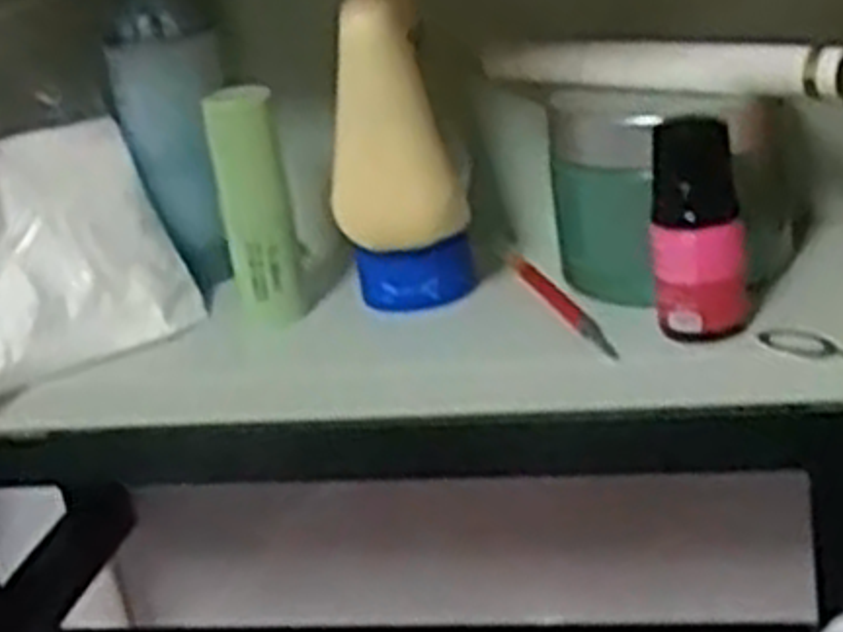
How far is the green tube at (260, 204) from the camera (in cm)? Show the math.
Edge pixels: (232, 86), (279, 325)
Physical span ≈ 7.6 cm
Span in pixels = √((279 - 232)² + (325 - 86)²) = 244 px
Focal length ≈ 1470 px
Distance = focal length × physical span / span in pixels = 1470 × 7.6 / 244 = 45.8 cm
